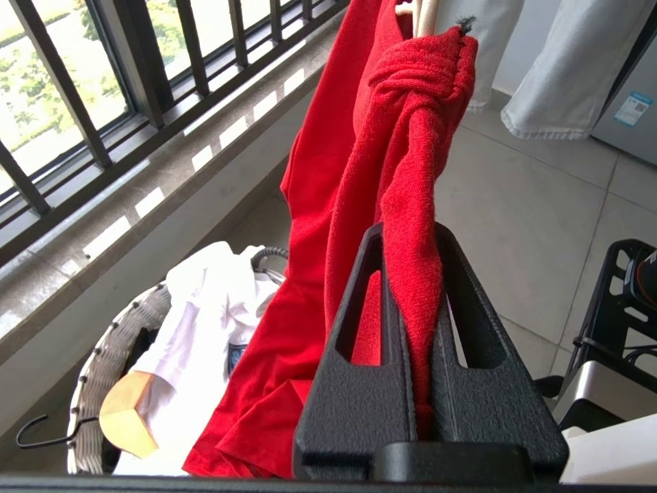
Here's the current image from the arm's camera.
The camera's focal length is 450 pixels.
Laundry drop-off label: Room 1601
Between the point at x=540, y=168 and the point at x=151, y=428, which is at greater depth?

point at x=540, y=168

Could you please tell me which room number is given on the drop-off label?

The label gives Room 1601.

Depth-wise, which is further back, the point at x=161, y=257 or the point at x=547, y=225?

point at x=547, y=225

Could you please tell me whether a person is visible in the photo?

No, nobody is visible.

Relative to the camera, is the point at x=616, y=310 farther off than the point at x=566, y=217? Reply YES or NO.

NO

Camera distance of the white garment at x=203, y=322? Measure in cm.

65.8

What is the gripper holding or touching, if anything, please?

A red cloth.

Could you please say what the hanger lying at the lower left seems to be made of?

Wood, with a metal hook.

